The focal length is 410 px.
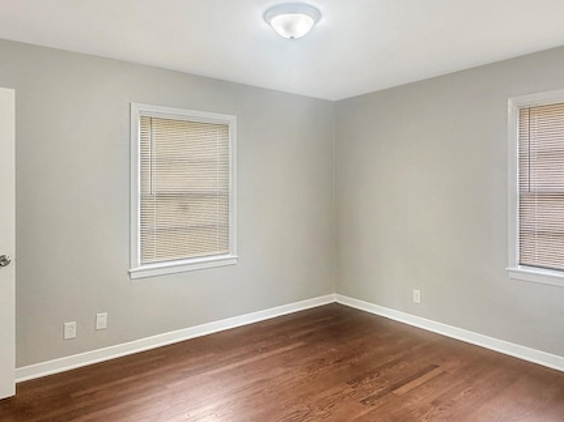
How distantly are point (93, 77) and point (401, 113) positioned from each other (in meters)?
2.97

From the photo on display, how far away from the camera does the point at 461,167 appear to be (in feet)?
12.6

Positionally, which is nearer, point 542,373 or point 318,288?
point 542,373

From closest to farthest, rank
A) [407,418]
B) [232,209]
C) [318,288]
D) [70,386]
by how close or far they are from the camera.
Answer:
1. [407,418]
2. [70,386]
3. [232,209]
4. [318,288]

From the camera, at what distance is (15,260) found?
2.82m

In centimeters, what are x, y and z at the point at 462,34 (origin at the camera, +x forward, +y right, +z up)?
(291, 129, 126)

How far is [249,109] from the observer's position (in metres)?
4.32

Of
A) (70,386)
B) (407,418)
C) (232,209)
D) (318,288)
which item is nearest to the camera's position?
(407,418)

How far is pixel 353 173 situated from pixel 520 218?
1881mm

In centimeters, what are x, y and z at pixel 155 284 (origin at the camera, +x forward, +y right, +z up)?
(373, -116, -67)

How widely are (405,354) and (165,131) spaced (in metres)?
2.94

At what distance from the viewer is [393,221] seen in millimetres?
4448

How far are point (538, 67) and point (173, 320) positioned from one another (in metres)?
3.85

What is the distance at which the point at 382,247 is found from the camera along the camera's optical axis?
15.0 feet

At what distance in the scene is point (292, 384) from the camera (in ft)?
9.82

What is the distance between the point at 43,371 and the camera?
3.17 meters

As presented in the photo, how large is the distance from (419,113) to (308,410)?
3.01 meters

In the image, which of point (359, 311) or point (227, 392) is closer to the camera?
point (227, 392)

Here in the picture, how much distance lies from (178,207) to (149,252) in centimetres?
51

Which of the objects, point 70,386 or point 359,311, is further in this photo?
point 359,311

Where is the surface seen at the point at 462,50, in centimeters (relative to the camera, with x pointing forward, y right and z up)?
(323, 143, 128)

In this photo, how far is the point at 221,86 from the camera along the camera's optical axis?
412 cm

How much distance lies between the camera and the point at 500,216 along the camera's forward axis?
3.57 meters
